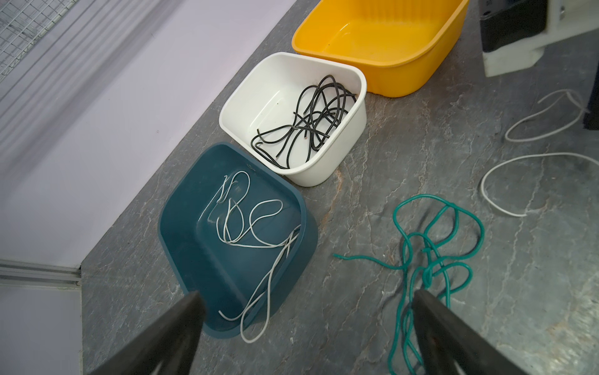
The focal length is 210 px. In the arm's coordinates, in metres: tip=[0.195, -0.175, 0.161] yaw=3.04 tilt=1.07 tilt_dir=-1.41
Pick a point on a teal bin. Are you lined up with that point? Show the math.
Teal bin: at (221, 270)
Spot straight below the gripper: (367, 314)
Offset right in the image ≈ -0.201 m
Offset up in the image ≈ 0.057 m
Image right, in the arm's axes = (cos(yaw), sin(yaw)) = (cos(3.04), sin(3.04)) = (-0.995, 0.101)
Image up, in the arm's axes = (-sin(yaw), cos(yaw)) = (-0.101, -0.995)
Move = offset right × image right + offset up × image up = -0.201 × (-0.995, 0.101) + 0.057 × (-0.101, -0.995) = (0.194, -0.077) m
Target = tip + move = (0.195, -0.175) + (0.194, -0.077) = (0.389, -0.252) m
Length of the move = √(0.194² + (-0.077)²) = 0.209 m
Lined up (within 0.02 m)? 0.209 ≥ 0.02, so no
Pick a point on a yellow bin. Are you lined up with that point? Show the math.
Yellow bin: at (396, 38)
Spot straight below the gripper: (367, 314)
Offset right in the image ≈ 0.111 m
Offset up in the image ≈ 0.366 m
Image right, in the arm's axes = (cos(yaw), sin(yaw)) = (cos(3.04), sin(3.04)) = (-0.995, 0.101)
Image up, in the arm's axes = (-sin(yaw), cos(yaw)) = (-0.101, -0.995)
Move = offset right × image right + offset up × image up = 0.111 × (-0.995, 0.101) + 0.366 × (-0.101, -0.995) = (-0.147, -0.353) m
Target = tip + move = (0.195, -0.175) + (-0.147, -0.353) = (0.048, -0.528) m
Length of the move = √((-0.147)² + (-0.353)²) = 0.382 m
Lined up (within 0.02 m)? 0.382 ≥ 0.02, so no
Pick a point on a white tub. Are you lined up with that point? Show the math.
White tub: at (260, 104)
Spot straight below the gripper: (367, 314)
Offset right in the image ≈ -0.147 m
Offset up in the image ≈ 0.340 m
Image right, in the arm's axes = (cos(yaw), sin(yaw)) = (cos(3.04), sin(3.04)) = (-0.995, 0.101)
Image up, in the arm's axes = (-sin(yaw), cos(yaw)) = (-0.101, -0.995)
Move = offset right × image right + offset up × image up = -0.147 × (-0.995, 0.101) + 0.340 × (-0.101, -0.995) = (0.112, -0.353) m
Target = tip + move = (0.195, -0.175) + (0.112, -0.353) = (0.307, -0.528) m
Length of the move = √(0.112² + (-0.353)²) = 0.370 m
Lined up (within 0.02 m)? 0.370 ≥ 0.02, so no
